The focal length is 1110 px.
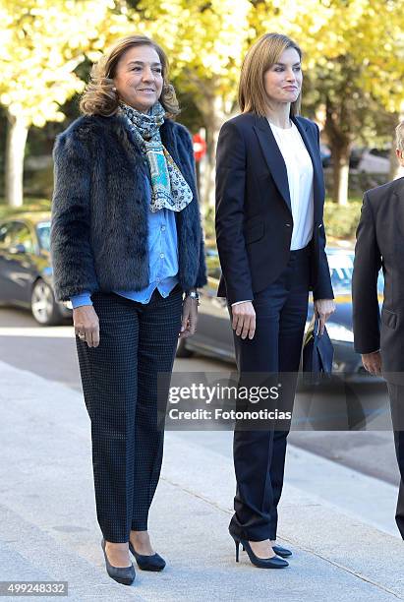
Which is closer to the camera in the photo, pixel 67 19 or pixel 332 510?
pixel 332 510

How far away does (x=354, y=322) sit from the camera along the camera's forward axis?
408 cm

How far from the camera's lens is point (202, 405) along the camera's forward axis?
17.7 ft

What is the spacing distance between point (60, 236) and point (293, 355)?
104 cm

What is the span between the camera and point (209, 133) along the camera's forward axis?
2295cm

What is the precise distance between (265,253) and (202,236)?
0.27m

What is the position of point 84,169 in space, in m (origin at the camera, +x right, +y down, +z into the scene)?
(-0.42, -0.47, 3.93)

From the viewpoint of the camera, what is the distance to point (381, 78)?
2100 centimetres

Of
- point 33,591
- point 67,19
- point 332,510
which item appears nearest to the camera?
point 33,591

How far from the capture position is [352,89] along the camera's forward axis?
3169 cm

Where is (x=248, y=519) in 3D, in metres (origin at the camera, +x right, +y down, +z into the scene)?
(0.18, 0.85, 4.29)

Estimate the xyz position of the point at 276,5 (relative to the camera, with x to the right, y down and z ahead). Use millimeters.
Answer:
(1193, -4717, 17688)

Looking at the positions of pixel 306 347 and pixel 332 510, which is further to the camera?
pixel 332 510

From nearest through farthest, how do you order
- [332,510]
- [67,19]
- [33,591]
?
[33,591] → [332,510] → [67,19]

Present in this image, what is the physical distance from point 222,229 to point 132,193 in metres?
0.40

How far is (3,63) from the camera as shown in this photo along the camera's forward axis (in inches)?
733

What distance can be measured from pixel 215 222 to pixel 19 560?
148 centimetres

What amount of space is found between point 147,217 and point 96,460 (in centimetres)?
92

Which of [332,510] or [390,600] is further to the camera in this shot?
[332,510]

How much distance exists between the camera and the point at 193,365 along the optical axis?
1111 centimetres

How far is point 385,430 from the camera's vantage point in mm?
8789

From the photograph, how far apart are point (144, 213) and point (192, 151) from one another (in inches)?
18.1

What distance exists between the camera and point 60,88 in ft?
63.1
